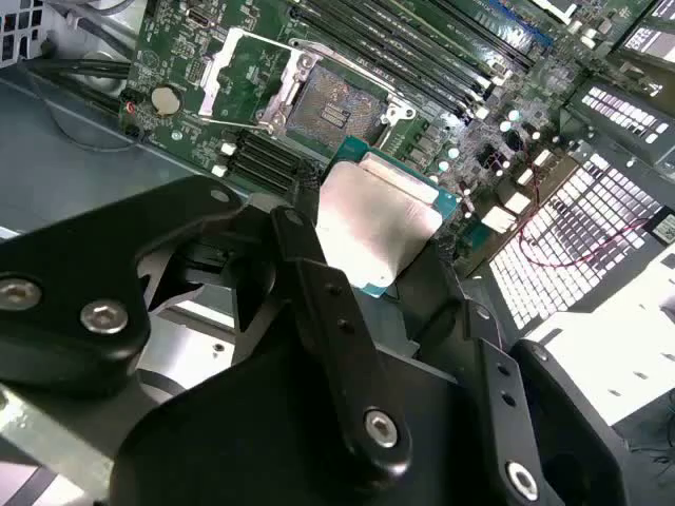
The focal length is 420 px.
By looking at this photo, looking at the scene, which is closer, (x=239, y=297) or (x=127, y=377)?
(x=127, y=377)

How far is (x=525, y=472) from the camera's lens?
67 millimetres

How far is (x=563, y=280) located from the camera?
26.3 centimetres

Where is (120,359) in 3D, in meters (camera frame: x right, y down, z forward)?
(-0.030, 0.015, 0.058)

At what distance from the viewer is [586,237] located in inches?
10.30

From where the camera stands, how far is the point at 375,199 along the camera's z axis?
0.140 metres

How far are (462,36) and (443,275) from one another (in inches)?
8.39

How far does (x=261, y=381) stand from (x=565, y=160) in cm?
31.1

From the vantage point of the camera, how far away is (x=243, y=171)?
335mm

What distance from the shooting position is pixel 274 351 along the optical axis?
0.247 ft

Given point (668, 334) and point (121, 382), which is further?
point (668, 334)

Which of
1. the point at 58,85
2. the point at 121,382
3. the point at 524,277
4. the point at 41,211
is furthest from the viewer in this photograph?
the point at 58,85

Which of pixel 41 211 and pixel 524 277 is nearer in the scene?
pixel 41 211

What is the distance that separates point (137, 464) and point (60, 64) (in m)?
0.340

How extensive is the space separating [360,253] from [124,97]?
0.238 m

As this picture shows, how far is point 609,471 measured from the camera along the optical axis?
82 millimetres

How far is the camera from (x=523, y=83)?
0.295 metres

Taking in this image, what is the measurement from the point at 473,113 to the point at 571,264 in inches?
4.79

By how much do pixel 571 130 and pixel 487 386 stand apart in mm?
291

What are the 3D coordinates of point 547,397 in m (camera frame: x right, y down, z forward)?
(0.051, 0.036, 0.101)

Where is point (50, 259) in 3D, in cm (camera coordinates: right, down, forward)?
(-4.5, 0.1, 6.5)

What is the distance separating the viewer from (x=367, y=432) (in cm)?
5.9

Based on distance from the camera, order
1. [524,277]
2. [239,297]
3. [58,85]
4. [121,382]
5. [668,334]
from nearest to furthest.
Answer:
[121,382] < [239,297] < [524,277] < [58,85] < [668,334]
